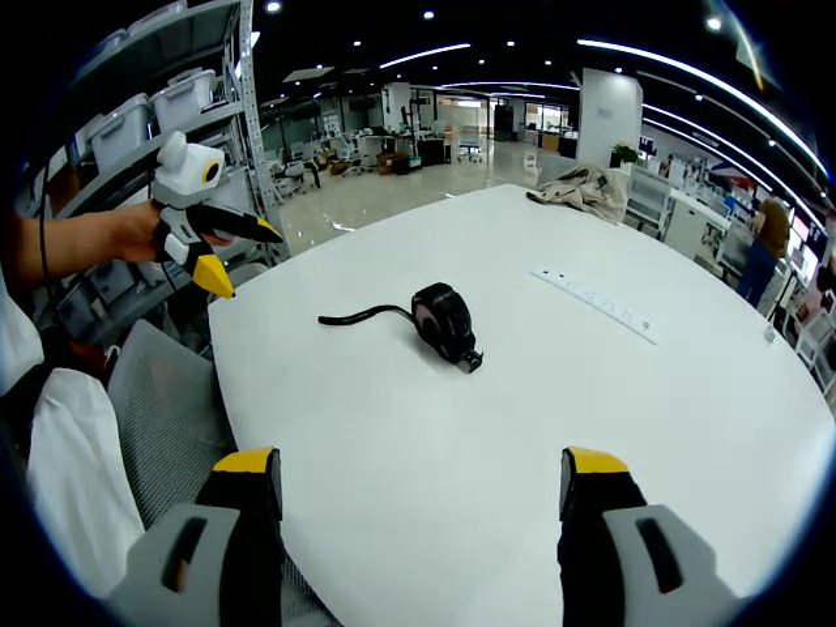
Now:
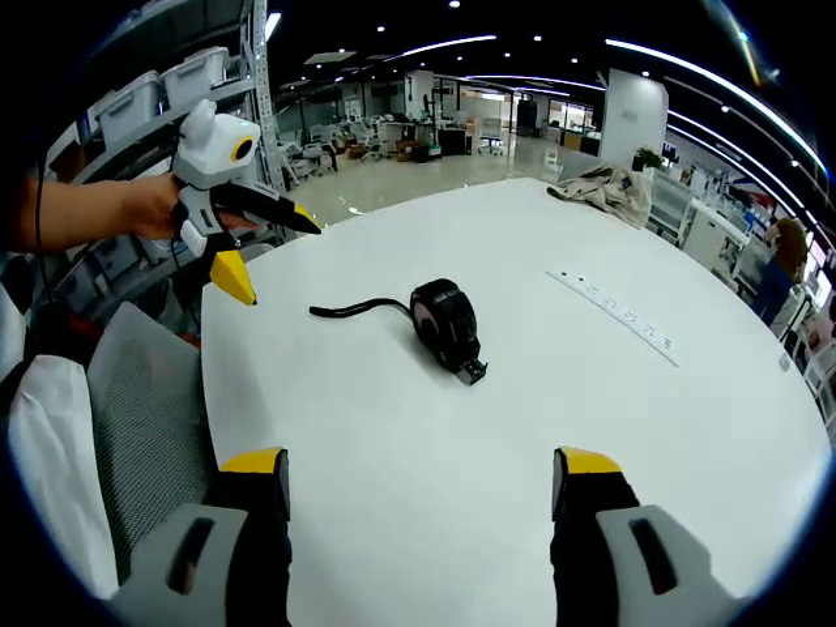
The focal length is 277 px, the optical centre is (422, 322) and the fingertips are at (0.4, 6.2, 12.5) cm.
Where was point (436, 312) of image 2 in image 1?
[436, 311]
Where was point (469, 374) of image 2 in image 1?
[468, 363]
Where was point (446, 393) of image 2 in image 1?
[447, 388]
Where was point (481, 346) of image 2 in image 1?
[476, 339]
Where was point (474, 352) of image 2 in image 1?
[471, 343]
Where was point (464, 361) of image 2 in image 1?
[462, 352]
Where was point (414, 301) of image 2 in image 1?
[415, 303]
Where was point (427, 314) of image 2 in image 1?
[428, 313]
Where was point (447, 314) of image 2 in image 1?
[445, 312]
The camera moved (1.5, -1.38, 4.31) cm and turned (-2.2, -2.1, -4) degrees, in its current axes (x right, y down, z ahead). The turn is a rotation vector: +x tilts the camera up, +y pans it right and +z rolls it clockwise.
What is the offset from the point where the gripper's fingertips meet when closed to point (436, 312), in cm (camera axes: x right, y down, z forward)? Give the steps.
Same point in image 1: (436, 311)
Lens distortion: small
Without the rotation = (436, 311) rotated by (2.2, 2.1, 4) degrees = (447, 302)
Disparity in x = 447 - 436 = 11 px
Pixels from centre = 447 - 422 = 25 px
Depth = (focal length · move right - pixels from centre · move ahead) / disparity = (277 · 1.5 - 25 · 4.31) / 11 = (415.5 - 107.75) / 11 = 307.75 / 11 = 28.0 cm
Right of the camera = (x - centre x) · depth / focal length = (436 - 422) · 28.0 / 277 = 1.4 cm
Down from the camera = (y - centre y) · depth / focal length = (312 - 322) · 28.0 / 277 = -1.0 cm
From the fingertips = (right, down, depth) - fingertips = (1.4, -1.0, 28.0) - (0.4, 6.2, 12.5) = (1.0, -7.2, 15.5) cm
Between the fingers? no
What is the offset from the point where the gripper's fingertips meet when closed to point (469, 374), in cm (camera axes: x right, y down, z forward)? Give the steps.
Same point in image 1: (468, 363)
Lens distortion: small
Without the rotation = (468, 363) rotated by (2.2, 2.1, 4) degrees = (476, 356)
Disparity in y = 356 - 374 = -18 px
Pixels from centre = 356 - 322 = 34 px
Depth = (focal length · move down - pixels from centre · move ahead) / disparity = (277 · (-1.38) - 34 · 4.31) / (-18) = (-382.26 - 146.54) / (-18) = -528.8 / (-18) = 29.4 cm
Right of the camera = (x - centre x) · depth / focal length = (469 - 422) · 29.4 / 277 = 5.0 cm
Down from the camera = (y - centre y) · depth / focal length = (374 - 322) · 29.4 / 277 = 5.5 cm
From the fingertips = (right, down, depth) - fingertips = (5.0, 5.5, 29.4) - (0.4, 6.2, 12.5) = (4.6, -0.7, 16.9) cm
Between the fingers? no
